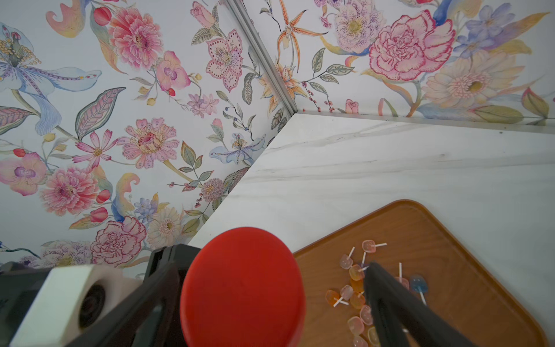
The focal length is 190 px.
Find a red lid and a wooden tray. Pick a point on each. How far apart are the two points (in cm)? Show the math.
Red lid: at (241, 305), depth ≈ 9.6 cm
Wooden tray: at (469, 299), depth ≈ 25.4 cm
Difference in the image plane ≈ 29.2 cm
Depth difference = 25.4 - 9.6 = 15.8 cm
Straight-line distance = sqrt(difference in the image plane^2 + depth difference^2) = sqrt(29.2^2 + 15.8^2) = 33.2 cm
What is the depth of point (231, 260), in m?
0.105
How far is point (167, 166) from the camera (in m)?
0.637
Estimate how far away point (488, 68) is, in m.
0.339
